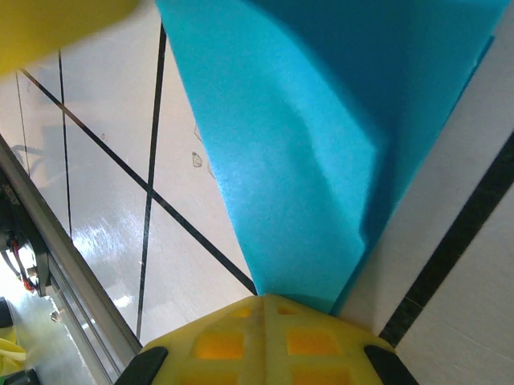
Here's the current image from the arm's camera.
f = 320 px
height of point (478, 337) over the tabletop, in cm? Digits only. 0.0
